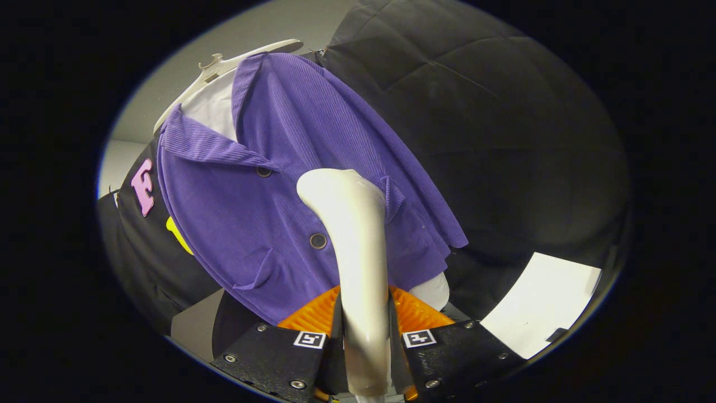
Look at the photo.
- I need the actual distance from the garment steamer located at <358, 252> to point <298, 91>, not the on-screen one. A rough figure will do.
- 24 cm.
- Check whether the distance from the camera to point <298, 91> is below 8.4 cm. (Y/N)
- N.
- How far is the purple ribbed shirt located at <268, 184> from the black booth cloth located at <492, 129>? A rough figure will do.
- 59 cm.
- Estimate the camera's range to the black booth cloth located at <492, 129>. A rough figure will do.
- 40 cm.
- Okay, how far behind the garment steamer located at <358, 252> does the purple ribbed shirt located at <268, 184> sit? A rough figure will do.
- 9 cm.
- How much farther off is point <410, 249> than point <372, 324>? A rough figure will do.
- 17 cm.
